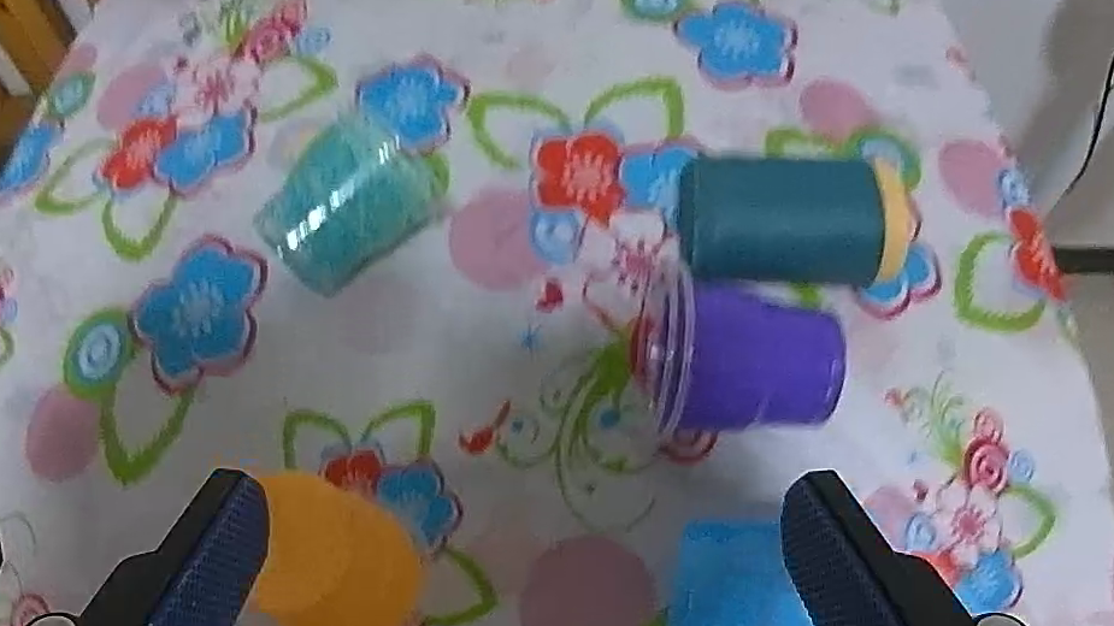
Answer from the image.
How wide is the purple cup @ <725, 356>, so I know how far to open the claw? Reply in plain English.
About 5.9 cm.

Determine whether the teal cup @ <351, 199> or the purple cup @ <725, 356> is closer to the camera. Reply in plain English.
The purple cup is the nearer one.

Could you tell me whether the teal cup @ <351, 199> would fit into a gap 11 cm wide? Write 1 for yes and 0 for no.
1

